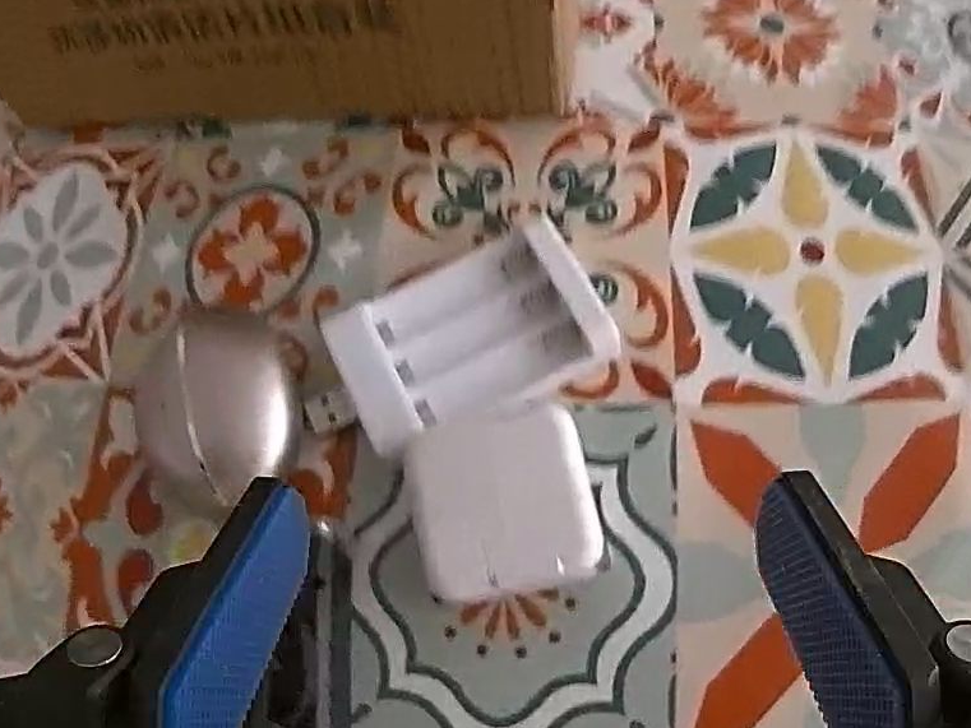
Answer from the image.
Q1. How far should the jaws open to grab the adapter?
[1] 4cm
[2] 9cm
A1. [1] 4cm

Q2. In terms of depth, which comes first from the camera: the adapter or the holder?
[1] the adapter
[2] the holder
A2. [1] the adapter

